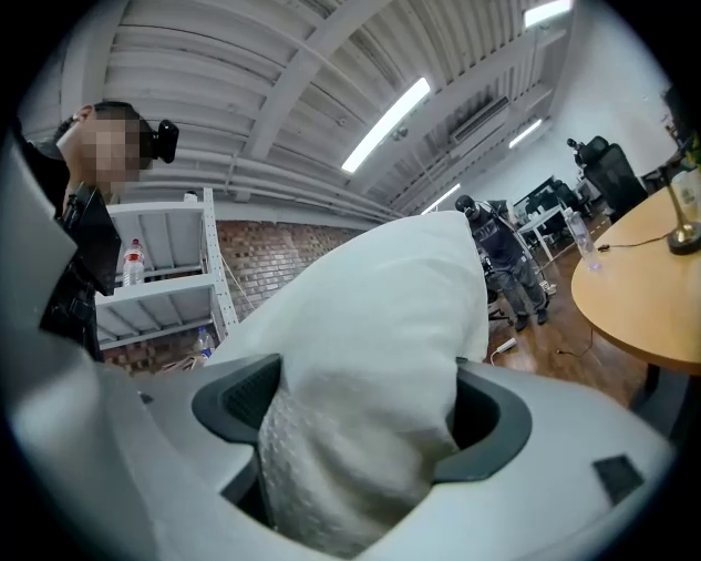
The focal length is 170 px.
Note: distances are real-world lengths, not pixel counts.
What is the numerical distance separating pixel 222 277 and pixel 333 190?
194.4cm

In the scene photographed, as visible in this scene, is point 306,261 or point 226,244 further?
point 306,261

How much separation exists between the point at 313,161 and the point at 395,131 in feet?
3.608

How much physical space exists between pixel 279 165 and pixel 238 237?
1061 mm

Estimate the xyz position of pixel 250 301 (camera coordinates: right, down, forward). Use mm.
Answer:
(-806, 168, 1233)

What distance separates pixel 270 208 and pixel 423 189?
323.8 cm

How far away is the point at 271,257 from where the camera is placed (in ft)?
5.116

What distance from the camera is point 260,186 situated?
1.532 metres

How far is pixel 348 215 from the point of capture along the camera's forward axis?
3104 mm

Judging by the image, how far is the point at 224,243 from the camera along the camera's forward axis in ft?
4.202

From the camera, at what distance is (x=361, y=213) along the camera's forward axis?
298.2 centimetres

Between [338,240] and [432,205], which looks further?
[432,205]

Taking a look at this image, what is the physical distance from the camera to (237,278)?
1.239 m

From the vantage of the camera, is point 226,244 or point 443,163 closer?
point 226,244

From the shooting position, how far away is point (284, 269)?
1586mm

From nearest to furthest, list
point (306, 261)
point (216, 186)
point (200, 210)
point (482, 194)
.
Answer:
point (200, 210), point (216, 186), point (306, 261), point (482, 194)

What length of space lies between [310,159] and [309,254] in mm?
1273

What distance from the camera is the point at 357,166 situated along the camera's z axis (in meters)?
1.596

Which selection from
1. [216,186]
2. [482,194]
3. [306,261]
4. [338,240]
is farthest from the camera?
[482,194]

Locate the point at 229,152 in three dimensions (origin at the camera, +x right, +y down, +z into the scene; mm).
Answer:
(-1269, -1336, 1258)

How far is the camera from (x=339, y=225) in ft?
8.788

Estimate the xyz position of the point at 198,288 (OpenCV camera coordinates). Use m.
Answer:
(-0.607, 0.036, 0.534)

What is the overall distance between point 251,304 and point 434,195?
455.3 cm
